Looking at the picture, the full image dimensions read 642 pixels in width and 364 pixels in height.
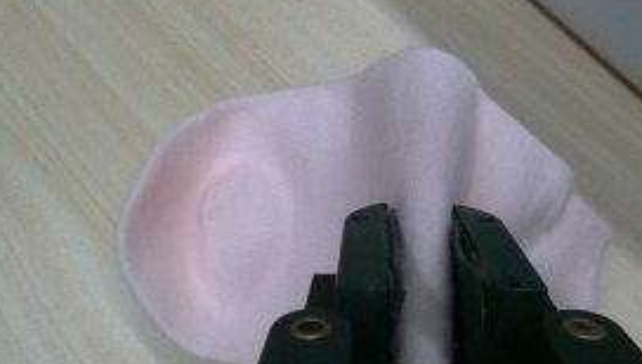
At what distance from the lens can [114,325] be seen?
0.503 ft

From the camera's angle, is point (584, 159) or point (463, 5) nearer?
point (584, 159)

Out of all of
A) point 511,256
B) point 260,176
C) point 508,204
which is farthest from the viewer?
point 260,176

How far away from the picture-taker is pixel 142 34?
0.20 metres

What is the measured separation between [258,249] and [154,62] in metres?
0.09

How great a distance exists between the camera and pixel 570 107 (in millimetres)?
167

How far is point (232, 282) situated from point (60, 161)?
0.08 m

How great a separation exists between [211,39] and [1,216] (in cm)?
8.9

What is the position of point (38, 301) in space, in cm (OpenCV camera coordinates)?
(-8.3, 3.6, 15.8)

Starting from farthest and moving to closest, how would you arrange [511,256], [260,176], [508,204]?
[260,176]
[508,204]
[511,256]

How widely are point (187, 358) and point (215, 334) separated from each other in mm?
18

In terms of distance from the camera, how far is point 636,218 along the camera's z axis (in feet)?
0.49

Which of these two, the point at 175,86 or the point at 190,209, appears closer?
the point at 190,209

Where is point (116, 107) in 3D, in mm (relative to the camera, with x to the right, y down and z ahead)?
(-68, -25, 184)

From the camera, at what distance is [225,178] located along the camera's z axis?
143mm

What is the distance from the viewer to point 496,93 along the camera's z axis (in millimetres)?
172

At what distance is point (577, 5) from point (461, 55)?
1.57 inches

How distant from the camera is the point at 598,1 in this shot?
155mm

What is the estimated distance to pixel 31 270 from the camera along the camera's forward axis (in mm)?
162

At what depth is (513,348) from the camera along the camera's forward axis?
0.07 metres

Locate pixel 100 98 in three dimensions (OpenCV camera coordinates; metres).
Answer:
(-0.074, -0.028, 0.186)

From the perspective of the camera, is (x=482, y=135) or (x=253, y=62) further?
(x=253, y=62)

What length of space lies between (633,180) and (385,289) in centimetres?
12.4
